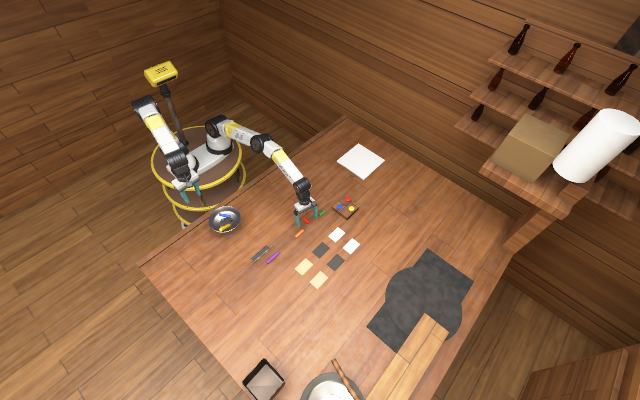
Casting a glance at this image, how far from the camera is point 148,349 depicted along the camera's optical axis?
221.1 centimetres

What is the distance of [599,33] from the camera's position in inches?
56.04

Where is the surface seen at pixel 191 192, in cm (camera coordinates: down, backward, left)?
(-5.2, -220.5, 89.2)

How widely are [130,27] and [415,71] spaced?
235.6 cm

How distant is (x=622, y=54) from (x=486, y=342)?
78.01 inches

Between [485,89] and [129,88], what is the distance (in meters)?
2.951

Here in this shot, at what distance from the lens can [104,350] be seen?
7.184 ft

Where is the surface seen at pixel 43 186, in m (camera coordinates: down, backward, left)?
(-0.121, -2.855, 2.485)

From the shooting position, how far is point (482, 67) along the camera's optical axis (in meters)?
1.836

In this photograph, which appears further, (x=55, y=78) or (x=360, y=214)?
(x=55, y=78)

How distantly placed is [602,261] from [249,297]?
2.202 meters

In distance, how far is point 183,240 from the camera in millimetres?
1786

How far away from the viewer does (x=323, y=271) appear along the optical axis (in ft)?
5.672

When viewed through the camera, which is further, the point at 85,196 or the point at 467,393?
the point at 85,196

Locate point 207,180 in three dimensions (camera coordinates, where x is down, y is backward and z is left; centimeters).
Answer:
(-12.2, -199.2, 70.5)

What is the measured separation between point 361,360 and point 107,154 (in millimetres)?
3073

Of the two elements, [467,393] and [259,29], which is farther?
[259,29]

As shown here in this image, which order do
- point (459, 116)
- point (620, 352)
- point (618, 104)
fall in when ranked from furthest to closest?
point (459, 116) → point (620, 352) → point (618, 104)

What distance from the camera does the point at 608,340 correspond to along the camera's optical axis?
7.695 ft

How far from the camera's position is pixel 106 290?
95.78 inches

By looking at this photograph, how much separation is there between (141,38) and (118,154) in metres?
1.160

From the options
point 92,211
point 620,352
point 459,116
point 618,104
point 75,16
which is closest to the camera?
point 618,104

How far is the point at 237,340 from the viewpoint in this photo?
4.905 feet
